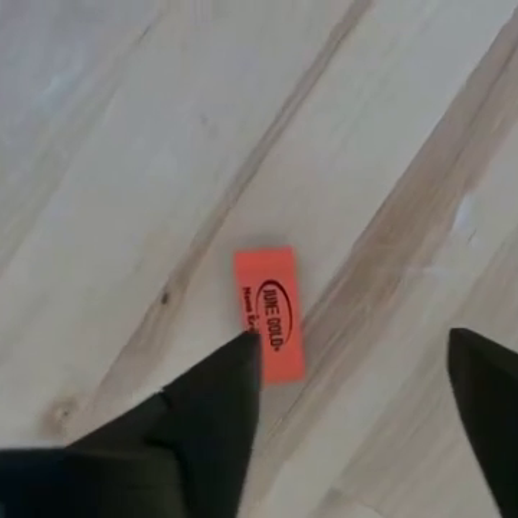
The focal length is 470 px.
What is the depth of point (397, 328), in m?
0.175
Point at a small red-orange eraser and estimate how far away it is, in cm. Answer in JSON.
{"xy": [265, 266], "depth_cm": 15.7}
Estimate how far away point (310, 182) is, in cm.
16.2
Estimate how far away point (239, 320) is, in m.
0.166
